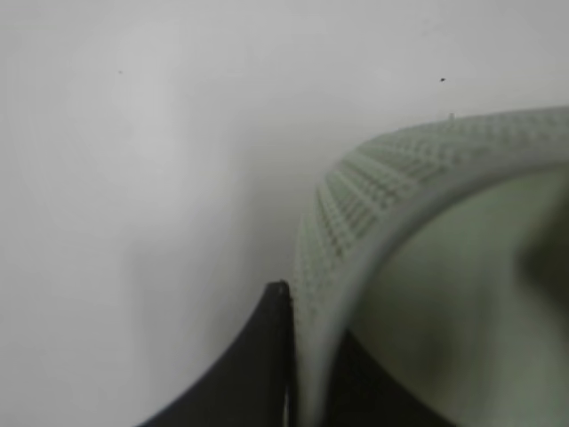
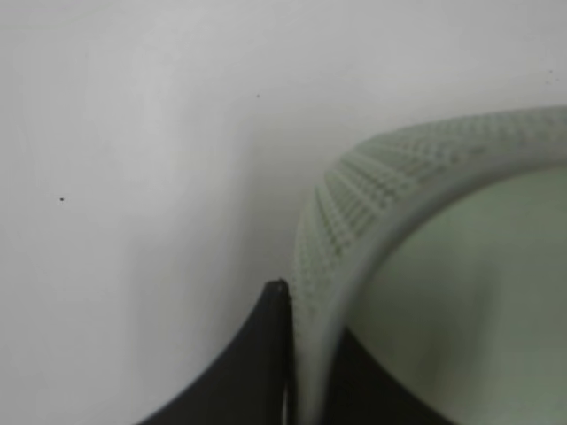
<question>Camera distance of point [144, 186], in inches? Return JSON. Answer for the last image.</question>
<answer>{"result_in": 7.7}</answer>
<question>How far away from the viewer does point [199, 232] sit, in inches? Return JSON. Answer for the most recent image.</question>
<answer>{"result_in": 7.9}</answer>
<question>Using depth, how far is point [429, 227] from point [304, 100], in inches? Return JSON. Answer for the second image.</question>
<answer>{"result_in": 3.0}</answer>
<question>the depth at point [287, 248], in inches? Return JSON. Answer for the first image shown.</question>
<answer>{"result_in": 8.2}</answer>
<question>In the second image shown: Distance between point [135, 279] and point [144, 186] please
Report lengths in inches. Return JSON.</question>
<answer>{"result_in": 1.7}</answer>
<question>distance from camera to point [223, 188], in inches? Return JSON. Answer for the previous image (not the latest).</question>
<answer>{"result_in": 7.9}</answer>
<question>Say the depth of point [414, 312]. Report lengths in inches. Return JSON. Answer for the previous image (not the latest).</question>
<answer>{"result_in": 7.1}</answer>
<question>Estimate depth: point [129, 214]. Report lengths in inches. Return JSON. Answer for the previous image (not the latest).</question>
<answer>{"result_in": 7.7}</answer>
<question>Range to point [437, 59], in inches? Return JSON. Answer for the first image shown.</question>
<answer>{"result_in": 8.0}</answer>
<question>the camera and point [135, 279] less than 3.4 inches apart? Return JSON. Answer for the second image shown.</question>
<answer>{"result": false}</answer>
